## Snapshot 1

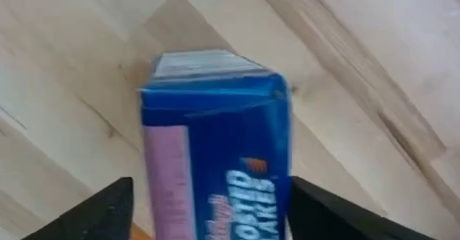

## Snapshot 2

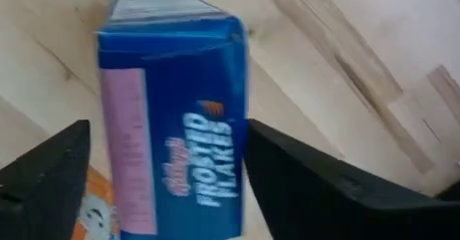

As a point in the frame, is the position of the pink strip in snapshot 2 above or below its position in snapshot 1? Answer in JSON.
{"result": "above"}
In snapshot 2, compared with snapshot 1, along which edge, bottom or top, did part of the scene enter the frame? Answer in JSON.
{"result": "bottom"}
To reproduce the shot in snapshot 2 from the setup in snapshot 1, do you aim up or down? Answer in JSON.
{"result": "down"}
